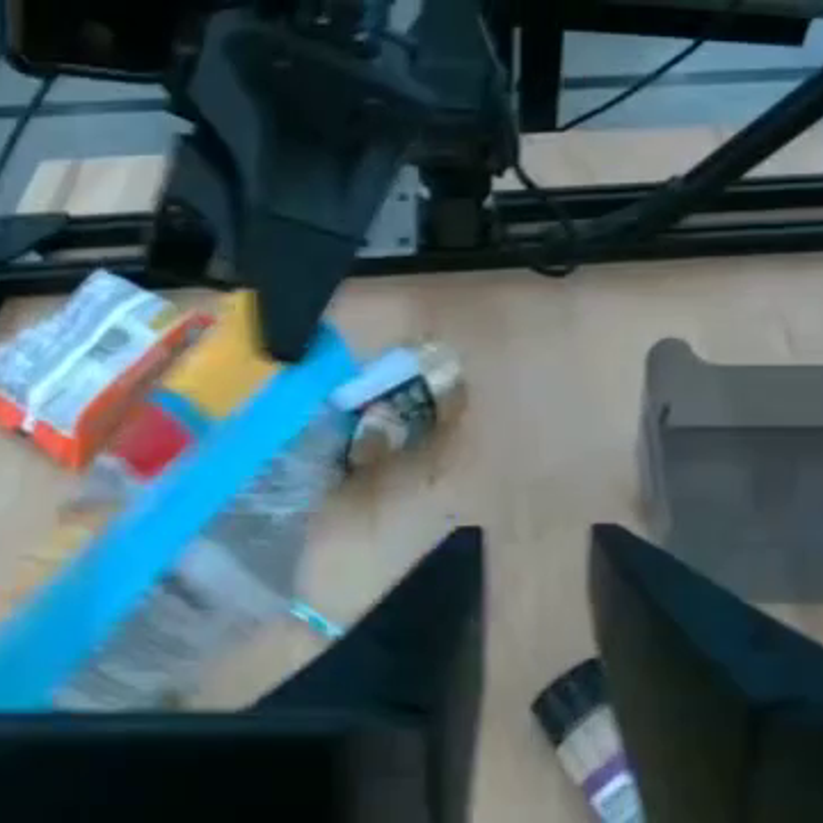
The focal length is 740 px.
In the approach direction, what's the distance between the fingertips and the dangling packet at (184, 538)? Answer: 5.3 cm
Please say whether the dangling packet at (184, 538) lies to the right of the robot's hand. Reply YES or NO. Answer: NO
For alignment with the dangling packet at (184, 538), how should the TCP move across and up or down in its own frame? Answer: left 7.4 cm and down 2.8 cm
